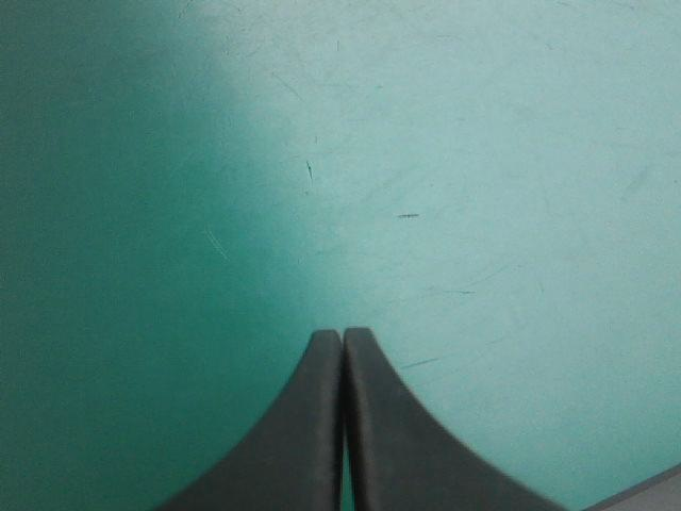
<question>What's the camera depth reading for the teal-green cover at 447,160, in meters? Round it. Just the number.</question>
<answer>0.23</answer>
